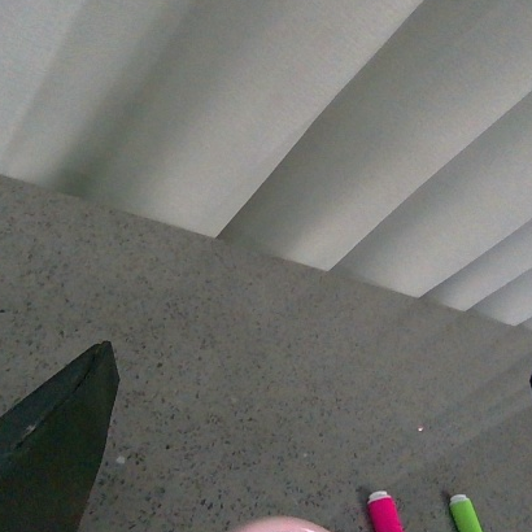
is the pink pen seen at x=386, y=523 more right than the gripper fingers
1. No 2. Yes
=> 2
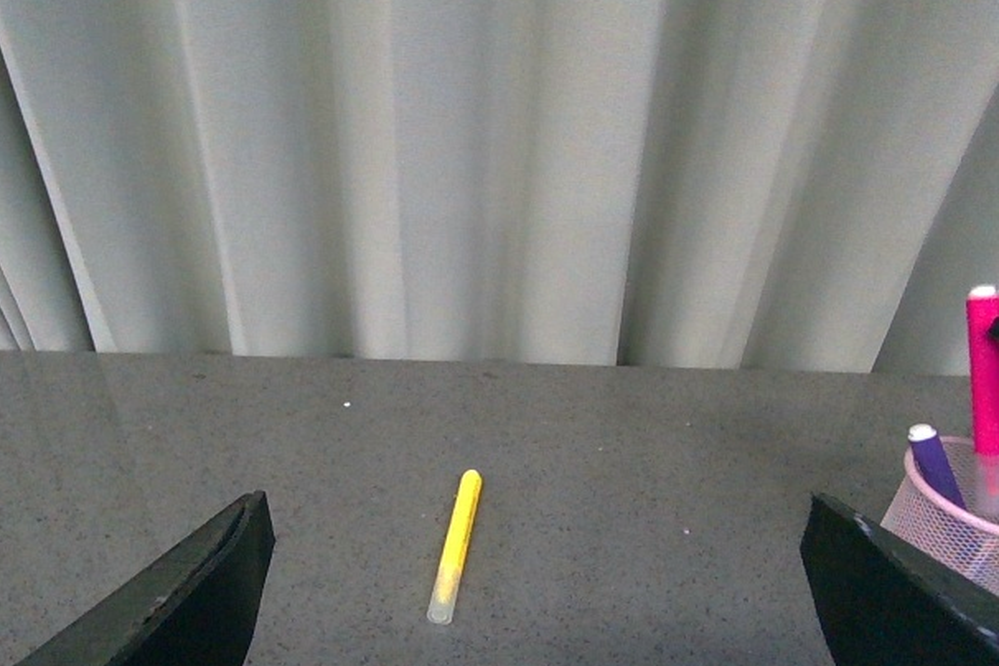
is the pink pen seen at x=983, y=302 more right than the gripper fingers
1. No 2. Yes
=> 2
